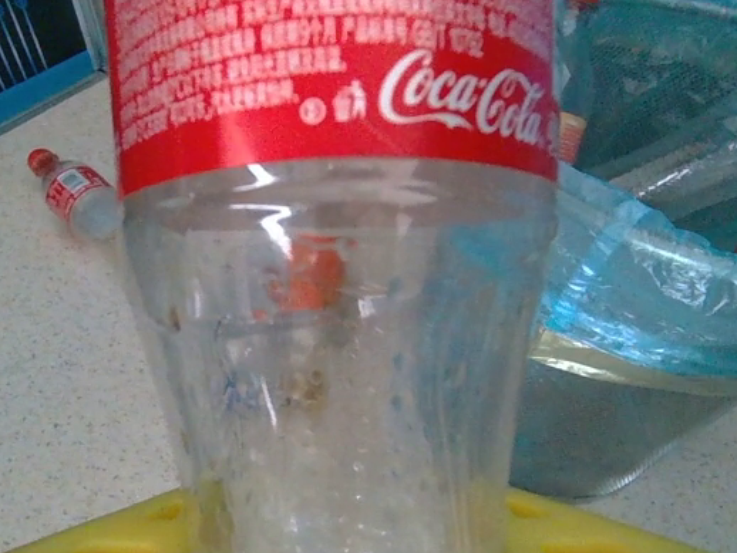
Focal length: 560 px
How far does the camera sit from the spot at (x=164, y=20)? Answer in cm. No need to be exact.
6
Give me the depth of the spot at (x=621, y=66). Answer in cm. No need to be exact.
40
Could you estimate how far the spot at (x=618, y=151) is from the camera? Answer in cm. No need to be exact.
42
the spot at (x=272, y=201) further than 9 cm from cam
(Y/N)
N
